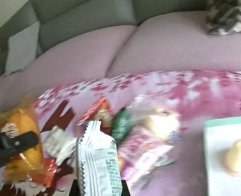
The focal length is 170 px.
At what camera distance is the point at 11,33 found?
1384mm

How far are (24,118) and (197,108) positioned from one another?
271 millimetres

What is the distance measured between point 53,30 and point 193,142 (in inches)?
47.23

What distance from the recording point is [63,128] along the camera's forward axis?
354 millimetres

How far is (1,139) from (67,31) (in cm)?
111.2

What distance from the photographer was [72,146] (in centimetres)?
30.4

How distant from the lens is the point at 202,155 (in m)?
0.22

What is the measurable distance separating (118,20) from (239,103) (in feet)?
2.77

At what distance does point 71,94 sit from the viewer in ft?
1.53

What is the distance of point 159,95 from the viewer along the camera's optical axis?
34.1 cm

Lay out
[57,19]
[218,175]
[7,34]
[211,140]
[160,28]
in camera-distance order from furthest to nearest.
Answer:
[7,34], [57,19], [160,28], [211,140], [218,175]

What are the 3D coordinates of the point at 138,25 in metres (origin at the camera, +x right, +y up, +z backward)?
(0.116, 0.435, -0.940)

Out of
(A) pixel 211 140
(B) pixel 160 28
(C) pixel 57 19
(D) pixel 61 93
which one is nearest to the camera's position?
(A) pixel 211 140

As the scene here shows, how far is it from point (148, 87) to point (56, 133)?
0.22 m

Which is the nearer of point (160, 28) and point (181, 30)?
point (181, 30)

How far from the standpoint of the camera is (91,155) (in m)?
0.10

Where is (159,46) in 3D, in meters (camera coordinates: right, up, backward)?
(0.122, 0.163, -0.506)

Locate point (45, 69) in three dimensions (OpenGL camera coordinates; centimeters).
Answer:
(-36.8, 15.6, -79.3)

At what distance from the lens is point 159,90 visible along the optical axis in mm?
353

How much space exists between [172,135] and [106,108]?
14.0 cm

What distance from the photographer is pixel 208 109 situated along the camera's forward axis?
0.898ft

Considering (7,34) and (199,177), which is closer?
(199,177)
